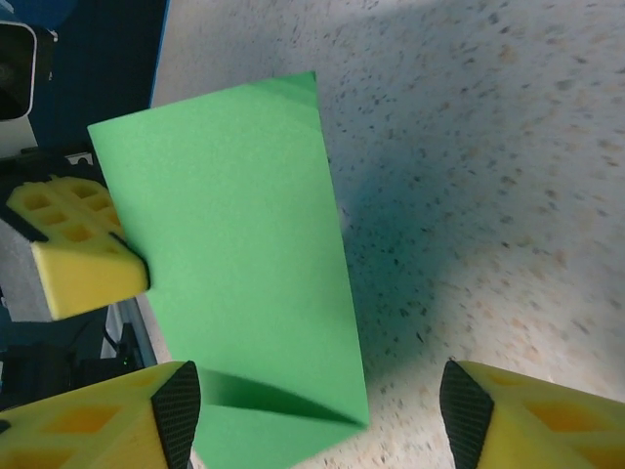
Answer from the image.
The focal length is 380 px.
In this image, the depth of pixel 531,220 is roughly 4.6 inches.
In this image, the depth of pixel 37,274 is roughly 5.5 inches.
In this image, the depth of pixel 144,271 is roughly 6.0 inches.
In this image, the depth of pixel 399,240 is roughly 6.3 inches.
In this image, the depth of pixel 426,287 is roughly 5.8 inches.
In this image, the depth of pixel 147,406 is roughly 2.7 inches.
